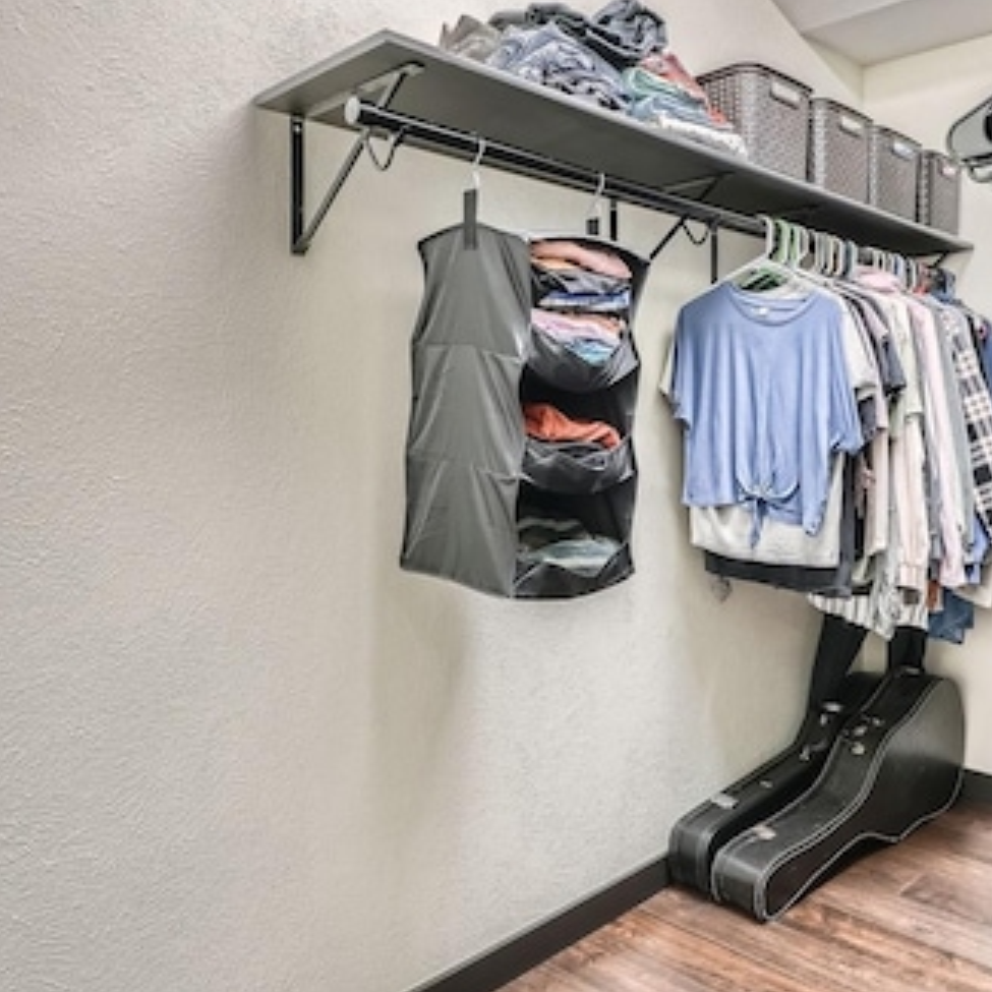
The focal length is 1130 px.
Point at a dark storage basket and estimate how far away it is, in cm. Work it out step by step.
Position in the image: (764, 114)
Opposite edges: (724, 68), (804, 175)
Span in pixels = √((804 − 724)² + (175 − 68)²) = 134 px
True span ≈ 31.7 cm
Distance = focal length × true span / span in pixels = 1130 × 31.7 / 134 = 267.3 cm
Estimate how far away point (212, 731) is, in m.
1.97
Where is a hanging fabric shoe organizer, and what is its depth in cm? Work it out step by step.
Position in the image: (523, 413)
Opposite edges: (517, 596), (526, 239)
Span in pixels = √((526 − 517)² + (596 − 239)²) = 357 px
True span ≈ 65.5 cm
Distance = focal length × true span / span in pixels = 1130 × 65.5 / 357 = 207.3 cm
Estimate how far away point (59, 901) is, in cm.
178.7
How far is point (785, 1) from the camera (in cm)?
324.6
